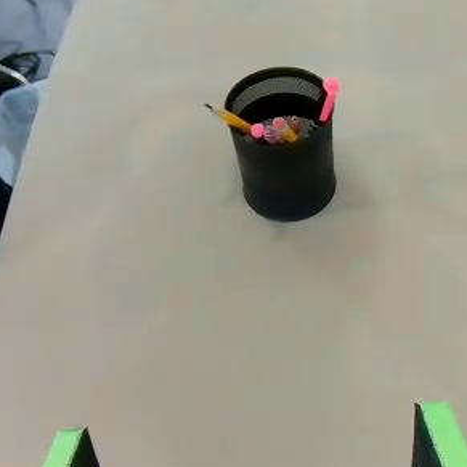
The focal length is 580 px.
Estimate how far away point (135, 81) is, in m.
0.607
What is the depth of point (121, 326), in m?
0.467
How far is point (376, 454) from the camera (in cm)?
38.9
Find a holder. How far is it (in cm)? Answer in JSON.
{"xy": [284, 167], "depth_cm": 42.6}
